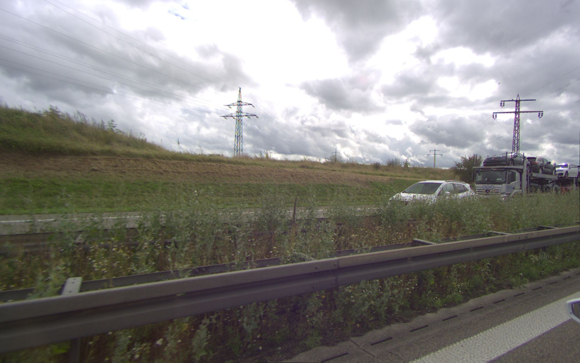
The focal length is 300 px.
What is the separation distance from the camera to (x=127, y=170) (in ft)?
58.7

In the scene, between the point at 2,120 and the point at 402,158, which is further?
the point at 402,158

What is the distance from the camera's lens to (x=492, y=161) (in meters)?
22.3

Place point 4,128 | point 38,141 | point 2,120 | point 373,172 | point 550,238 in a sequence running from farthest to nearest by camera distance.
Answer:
point 373,172, point 2,120, point 4,128, point 38,141, point 550,238

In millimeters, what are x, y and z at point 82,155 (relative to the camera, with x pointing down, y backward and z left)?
(-1614, -17677, 12469)

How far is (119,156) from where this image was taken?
61.3ft

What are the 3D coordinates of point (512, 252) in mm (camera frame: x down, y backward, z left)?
(1301, -5838, -4323)

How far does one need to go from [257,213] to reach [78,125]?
23386 millimetres

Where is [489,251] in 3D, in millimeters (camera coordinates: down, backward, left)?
(982, -4509, -2985)

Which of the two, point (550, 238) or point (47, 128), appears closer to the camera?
point (550, 238)

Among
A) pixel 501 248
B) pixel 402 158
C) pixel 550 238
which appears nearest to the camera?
pixel 501 248

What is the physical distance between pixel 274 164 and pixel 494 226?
1990 centimetres

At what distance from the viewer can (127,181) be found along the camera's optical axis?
17.1m

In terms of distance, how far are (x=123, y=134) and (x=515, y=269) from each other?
2532 centimetres

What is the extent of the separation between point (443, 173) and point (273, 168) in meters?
27.1

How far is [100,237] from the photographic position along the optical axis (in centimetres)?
373

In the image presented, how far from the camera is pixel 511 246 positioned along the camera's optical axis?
4.82 m

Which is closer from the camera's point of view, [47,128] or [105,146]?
[105,146]

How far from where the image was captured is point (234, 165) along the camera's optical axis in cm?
2212

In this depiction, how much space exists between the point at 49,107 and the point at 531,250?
2986 centimetres

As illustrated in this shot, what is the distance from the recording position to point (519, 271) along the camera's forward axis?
16.7ft

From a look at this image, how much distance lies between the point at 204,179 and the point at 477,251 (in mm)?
17306

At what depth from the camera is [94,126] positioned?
2367cm
